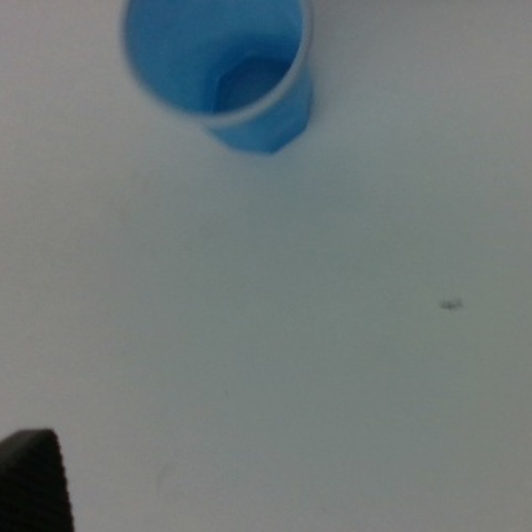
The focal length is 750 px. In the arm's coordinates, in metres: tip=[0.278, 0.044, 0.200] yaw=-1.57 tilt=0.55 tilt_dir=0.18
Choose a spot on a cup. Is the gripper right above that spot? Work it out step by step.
Cup: at (221, 68)
Spot straight below the gripper: (400, 469)
Error right in the picture ~ -0.076 m
Error up in the picture ~ 0.173 m
Picture right, in the arm's axes = (cos(yaw), sin(yaw)) = (cos(-1.57), sin(-1.57)) = (0.001, -1.000)
Picture up, in the arm's axes = (-sin(yaw), cos(yaw)) = (1.000, 0.001)
Move = error right * picture right + error up * picture up = -0.076 * (0.001, -1.000) + 0.173 * (1.000, 0.001) = (0.173, 0.076) m
New position = tip + move = (0.278, 0.044) + (0.173, 0.076) = (0.451, 0.120) m
Length of the move = sqrt(0.173**2 + 0.076**2) = 0.189 m
Lined up (within 0.02 m)? 0.189 >= 0.02, so no
